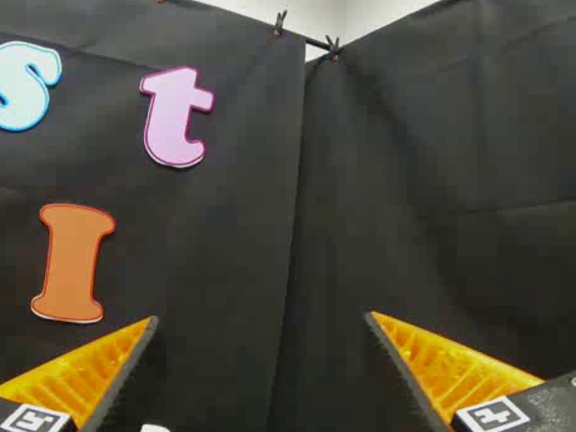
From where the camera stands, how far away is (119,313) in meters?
0.811

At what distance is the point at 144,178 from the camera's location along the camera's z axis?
2.727 ft

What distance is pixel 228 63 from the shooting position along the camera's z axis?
3.191 feet

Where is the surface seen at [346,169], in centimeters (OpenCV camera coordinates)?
(14.6, -12.7, 98.2)

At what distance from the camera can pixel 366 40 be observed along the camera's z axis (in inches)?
39.19

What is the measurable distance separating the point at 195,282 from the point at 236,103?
50.9 centimetres

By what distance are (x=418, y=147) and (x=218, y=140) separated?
0.464 meters

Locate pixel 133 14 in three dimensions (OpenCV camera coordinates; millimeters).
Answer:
(-404, -584, 861)

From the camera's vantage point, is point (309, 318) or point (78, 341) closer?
point (78, 341)

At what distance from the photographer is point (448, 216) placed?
2.342ft

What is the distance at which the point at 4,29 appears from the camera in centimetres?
67.1

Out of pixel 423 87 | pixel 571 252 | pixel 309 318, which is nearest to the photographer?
pixel 571 252

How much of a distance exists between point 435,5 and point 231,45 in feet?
1.854

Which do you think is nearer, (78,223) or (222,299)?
(78,223)

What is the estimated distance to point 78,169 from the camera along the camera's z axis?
0.751 metres

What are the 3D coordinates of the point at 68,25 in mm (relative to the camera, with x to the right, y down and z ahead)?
(-539, -506, 762)

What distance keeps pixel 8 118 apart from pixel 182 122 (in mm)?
405

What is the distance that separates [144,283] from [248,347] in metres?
0.309

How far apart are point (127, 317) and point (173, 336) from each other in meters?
0.116

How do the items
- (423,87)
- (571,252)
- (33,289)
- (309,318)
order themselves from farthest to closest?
(309,318)
(423,87)
(33,289)
(571,252)

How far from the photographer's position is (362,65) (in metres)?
0.993

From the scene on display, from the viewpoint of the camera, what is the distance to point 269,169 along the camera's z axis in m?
0.978

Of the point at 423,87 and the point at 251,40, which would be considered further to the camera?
the point at 251,40
